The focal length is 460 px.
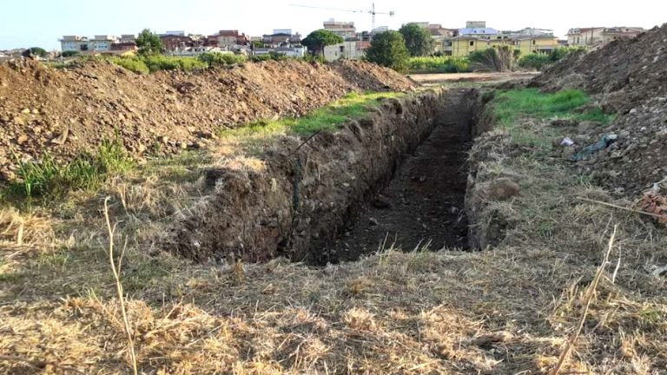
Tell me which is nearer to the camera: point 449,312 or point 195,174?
point 449,312

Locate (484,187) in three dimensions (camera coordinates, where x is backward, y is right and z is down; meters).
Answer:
(-6.13, 1.99, -0.01)

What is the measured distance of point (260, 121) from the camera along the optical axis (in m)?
8.83

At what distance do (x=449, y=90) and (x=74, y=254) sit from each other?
22.6 m

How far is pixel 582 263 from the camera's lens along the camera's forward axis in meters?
3.89

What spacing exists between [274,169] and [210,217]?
1.69 metres

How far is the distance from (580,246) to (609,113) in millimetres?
5706

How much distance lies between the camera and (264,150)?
689cm

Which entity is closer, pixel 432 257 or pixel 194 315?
pixel 194 315

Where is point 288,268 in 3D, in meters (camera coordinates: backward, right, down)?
(-3.93, -0.38, 0.69)

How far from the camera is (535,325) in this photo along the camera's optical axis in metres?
2.96

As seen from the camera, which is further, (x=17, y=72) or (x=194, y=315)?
(x=17, y=72)

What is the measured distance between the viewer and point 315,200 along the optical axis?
7477mm

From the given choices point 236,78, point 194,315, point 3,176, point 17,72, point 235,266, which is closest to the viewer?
point 194,315

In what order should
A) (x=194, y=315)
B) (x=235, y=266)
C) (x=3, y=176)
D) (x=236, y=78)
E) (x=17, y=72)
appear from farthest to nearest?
(x=236, y=78) → (x=17, y=72) → (x=3, y=176) → (x=235, y=266) → (x=194, y=315)

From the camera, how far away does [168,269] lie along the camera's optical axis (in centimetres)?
375

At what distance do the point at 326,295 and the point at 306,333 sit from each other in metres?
0.49

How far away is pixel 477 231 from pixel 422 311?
3.20 metres

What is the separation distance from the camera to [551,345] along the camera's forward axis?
2717 mm

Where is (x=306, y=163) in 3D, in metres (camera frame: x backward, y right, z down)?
(-7.46, -0.44, -0.38)

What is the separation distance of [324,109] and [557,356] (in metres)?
8.96

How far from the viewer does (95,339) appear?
2.68m

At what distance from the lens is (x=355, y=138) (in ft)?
31.4
